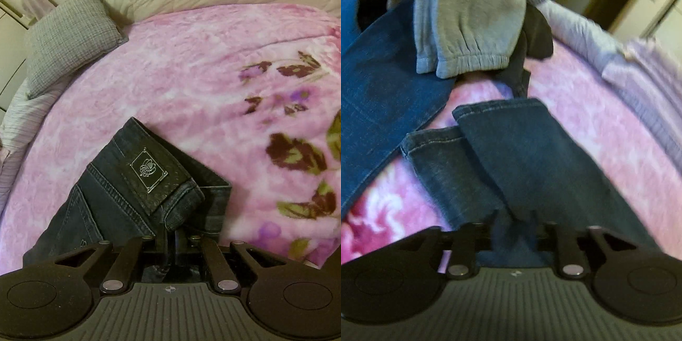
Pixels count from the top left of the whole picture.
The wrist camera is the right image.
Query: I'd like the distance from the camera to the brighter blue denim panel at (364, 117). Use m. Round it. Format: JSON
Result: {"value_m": 0.15}
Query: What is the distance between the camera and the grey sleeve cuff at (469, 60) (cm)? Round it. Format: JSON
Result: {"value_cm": 22}
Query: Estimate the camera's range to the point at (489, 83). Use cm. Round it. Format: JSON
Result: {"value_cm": 28}
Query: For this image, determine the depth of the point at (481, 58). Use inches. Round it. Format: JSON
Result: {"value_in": 9}
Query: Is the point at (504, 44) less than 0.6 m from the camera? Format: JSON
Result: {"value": true}
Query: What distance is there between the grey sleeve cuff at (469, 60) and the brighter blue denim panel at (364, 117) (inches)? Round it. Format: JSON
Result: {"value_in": 6}
